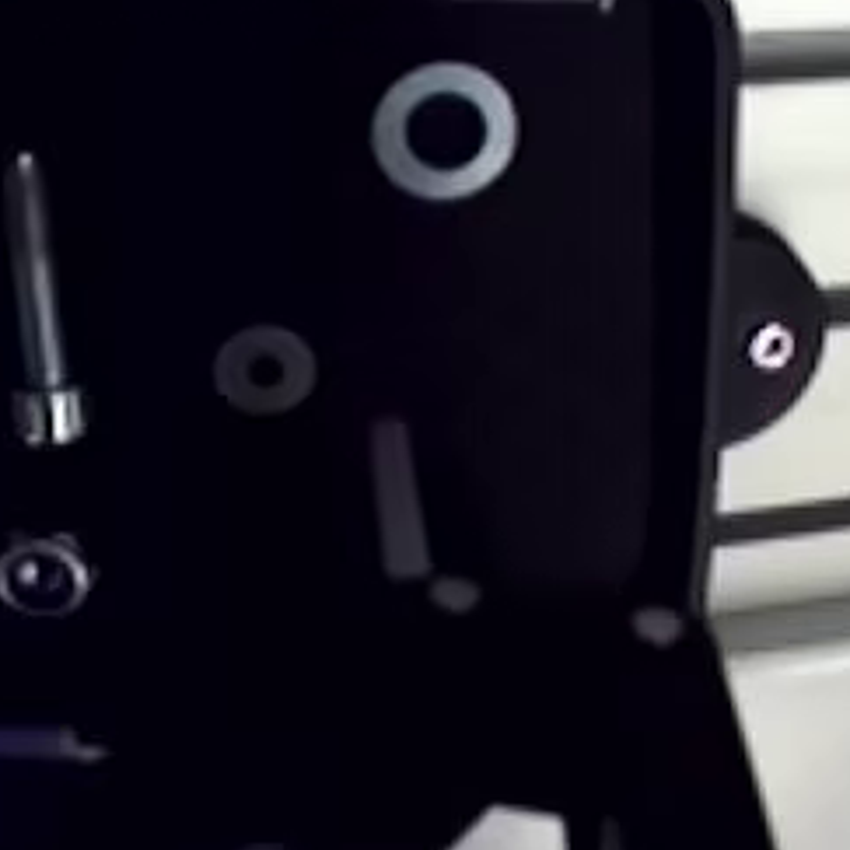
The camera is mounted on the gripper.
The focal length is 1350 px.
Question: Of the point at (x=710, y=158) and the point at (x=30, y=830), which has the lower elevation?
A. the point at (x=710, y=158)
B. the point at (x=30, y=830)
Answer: A. the point at (x=710, y=158)

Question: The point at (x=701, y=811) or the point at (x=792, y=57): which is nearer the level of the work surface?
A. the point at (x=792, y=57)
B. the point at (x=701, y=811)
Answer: A. the point at (x=792, y=57)

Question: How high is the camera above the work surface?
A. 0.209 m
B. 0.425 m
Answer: A. 0.209 m

